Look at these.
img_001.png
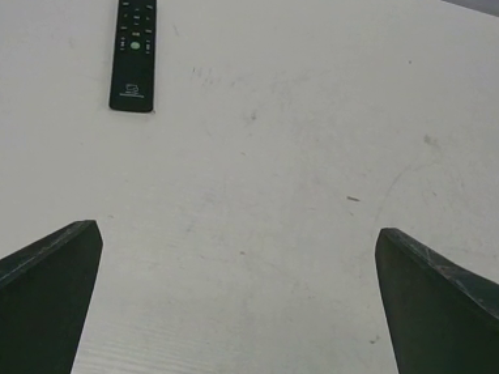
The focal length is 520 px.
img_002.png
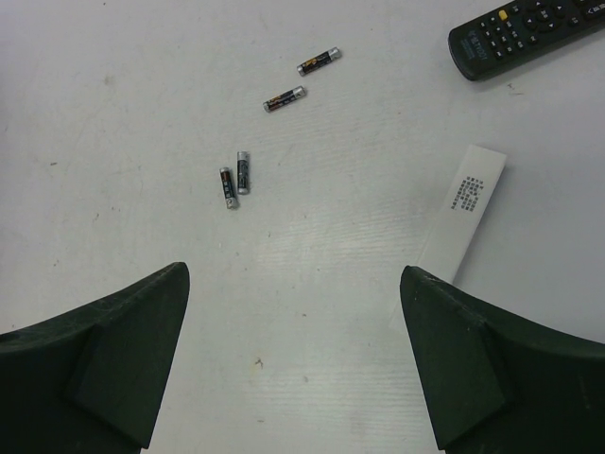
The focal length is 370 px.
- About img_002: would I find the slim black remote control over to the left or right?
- Right.
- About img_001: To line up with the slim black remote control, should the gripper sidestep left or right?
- Left.
